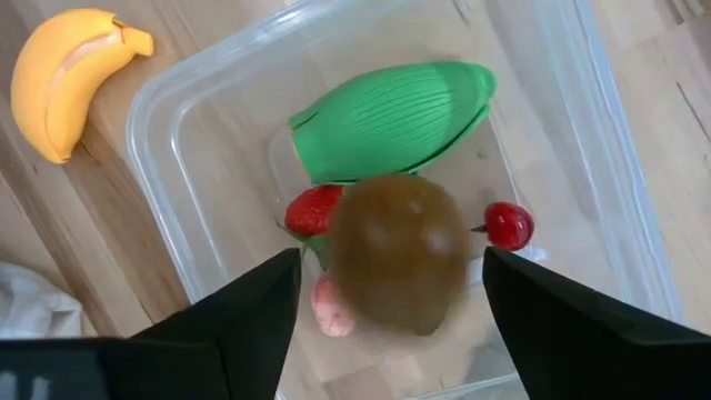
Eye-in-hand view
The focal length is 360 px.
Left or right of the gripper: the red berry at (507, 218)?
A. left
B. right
B
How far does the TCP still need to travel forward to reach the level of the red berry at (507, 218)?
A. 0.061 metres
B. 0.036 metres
A
